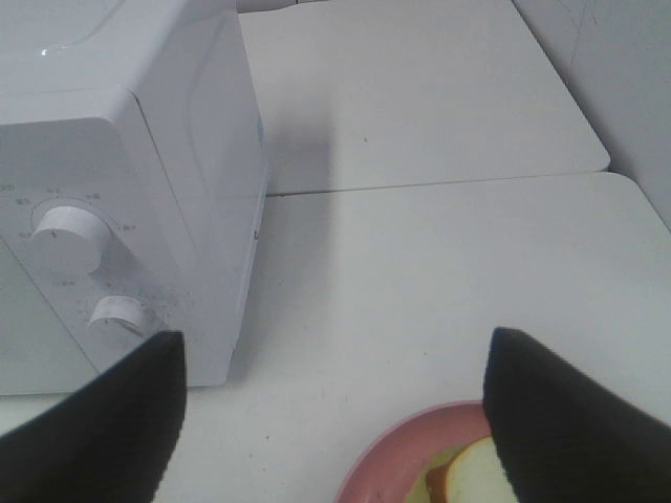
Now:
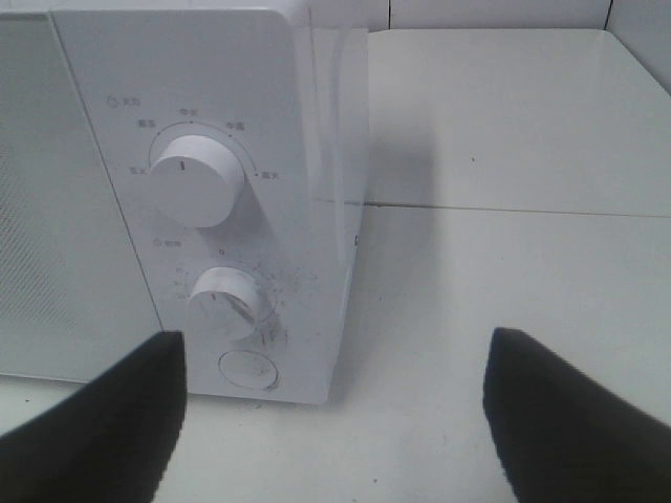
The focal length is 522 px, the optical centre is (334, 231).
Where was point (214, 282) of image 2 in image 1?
[105, 310]
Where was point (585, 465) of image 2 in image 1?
on the gripper
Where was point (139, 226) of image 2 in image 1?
[37, 273]
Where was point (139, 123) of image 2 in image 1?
[18, 201]
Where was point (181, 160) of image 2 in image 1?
[52, 231]
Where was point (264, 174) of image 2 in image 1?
[125, 227]
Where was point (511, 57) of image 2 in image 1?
[408, 26]
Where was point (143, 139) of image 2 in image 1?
[22, 213]
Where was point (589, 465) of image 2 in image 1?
on the gripper
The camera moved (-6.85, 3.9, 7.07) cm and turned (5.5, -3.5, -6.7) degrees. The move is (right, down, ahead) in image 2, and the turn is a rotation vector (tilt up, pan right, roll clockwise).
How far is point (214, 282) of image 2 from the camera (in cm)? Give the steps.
In image 1: (105, 310)
Lens distortion: small
Corrected for the turn = (105, 310) rotated by (-5.5, 3.5, 6.7) degrees = (128, 334)
Disparity in x = 128 − 214 = -86 px
Pixels from centre = 128 − 334 = -206 px
Depth = (focal length × move right − pixels from centre × move ahead) / disparity = (522 × (-6.85) − (-206) × 7.07) / (-86) = (-3575.7 − (-1456.42)) / (-86) = -2119.28 / (-86) = 24.6 cm
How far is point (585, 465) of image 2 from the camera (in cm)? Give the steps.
In image 1: it moves with the camera, so can't triangulate
Depth by eye ≈ 8.0 cm
